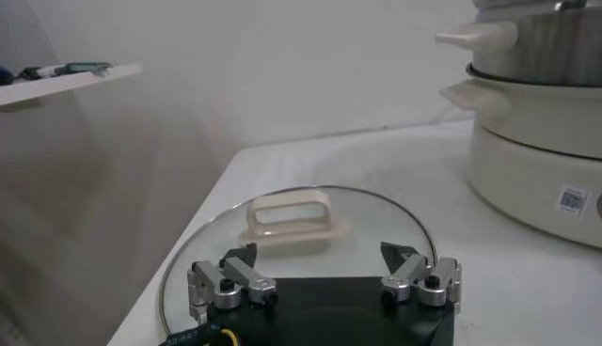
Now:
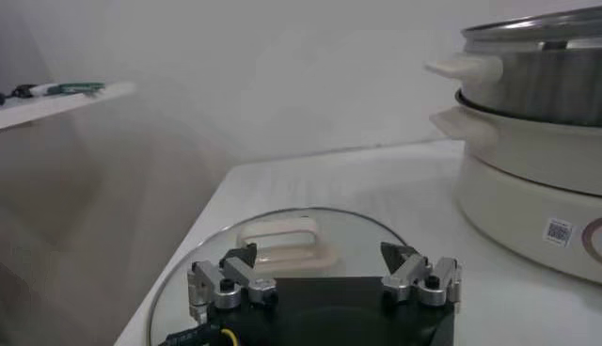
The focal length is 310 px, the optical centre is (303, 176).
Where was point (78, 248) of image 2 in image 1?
[87, 233]
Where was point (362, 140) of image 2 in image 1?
[369, 122]
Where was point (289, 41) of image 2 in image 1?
[295, 21]
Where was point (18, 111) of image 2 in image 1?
[25, 87]
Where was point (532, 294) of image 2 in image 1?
[544, 263]
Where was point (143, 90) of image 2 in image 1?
[149, 73]
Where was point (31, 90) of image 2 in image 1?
[38, 71]
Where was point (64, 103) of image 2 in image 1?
[72, 81]
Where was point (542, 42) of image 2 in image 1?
[559, 3]
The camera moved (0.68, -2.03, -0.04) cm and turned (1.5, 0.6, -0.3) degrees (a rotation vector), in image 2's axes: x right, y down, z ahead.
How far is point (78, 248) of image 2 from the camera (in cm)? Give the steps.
Match in image 1: (87, 233)
Lens distortion: small
Corrected for the turn = (87, 233) rotated by (-1.5, -0.6, 0.3) degrees = (81, 241)
Disparity in y = 241 - 248 = -7 px, too small to triangulate
Depth: about 79.5 cm
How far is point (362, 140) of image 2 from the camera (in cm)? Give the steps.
Match in image 1: (369, 122)
Lens distortion: small
Corrected for the turn = (369, 122) rotated by (-1.5, -0.6, 0.3) degrees = (366, 131)
Disparity in y = 131 - 140 = -9 px, too small to triangulate
Depth: about 66.3 cm
